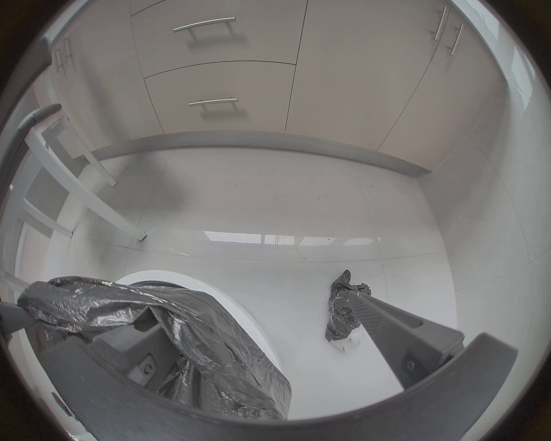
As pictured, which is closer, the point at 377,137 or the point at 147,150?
the point at 377,137

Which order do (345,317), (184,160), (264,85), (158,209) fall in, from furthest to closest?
(184,160) → (158,209) → (264,85) → (345,317)

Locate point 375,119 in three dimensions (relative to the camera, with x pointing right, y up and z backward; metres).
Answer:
(0.334, 0.338, -0.376)

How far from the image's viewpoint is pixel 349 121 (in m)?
0.402

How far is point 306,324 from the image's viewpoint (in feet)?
1.034

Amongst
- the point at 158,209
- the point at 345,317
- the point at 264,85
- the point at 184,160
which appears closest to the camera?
the point at 345,317

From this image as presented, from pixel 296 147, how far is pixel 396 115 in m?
0.396

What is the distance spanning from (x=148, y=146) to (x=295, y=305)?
33.98 inches

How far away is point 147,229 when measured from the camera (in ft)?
1.242

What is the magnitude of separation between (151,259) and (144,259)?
25 mm

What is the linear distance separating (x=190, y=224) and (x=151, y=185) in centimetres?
26.3

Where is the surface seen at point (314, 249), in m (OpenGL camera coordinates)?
(0.110, -0.081, -0.406)

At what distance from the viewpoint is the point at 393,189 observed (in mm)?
564

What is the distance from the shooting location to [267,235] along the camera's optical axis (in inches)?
16.21

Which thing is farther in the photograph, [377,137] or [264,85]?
[377,137]

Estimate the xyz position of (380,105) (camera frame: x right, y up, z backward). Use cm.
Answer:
(32.9, 36.0, -33.1)

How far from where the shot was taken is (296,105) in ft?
1.228

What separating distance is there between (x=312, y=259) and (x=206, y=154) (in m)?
0.554

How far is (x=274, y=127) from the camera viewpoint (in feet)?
1.464

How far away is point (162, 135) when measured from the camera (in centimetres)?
46.9

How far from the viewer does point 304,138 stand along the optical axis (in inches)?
20.71

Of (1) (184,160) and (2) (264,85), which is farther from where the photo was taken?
(1) (184,160)

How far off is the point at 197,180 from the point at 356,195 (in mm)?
582
